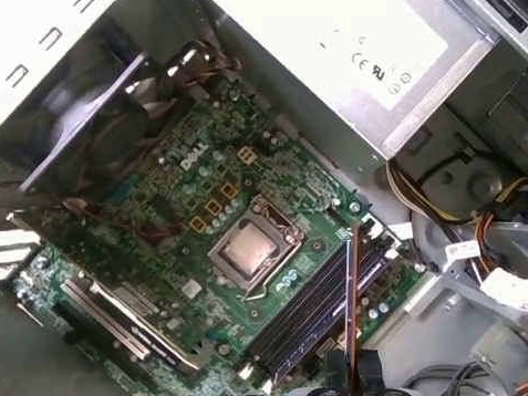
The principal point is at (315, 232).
Question: Using the camera axes x right, y up, z backward, what are the x, y, z coordinates of the processor socket in m?
Answer: [-0.047, -0.010, -0.351]

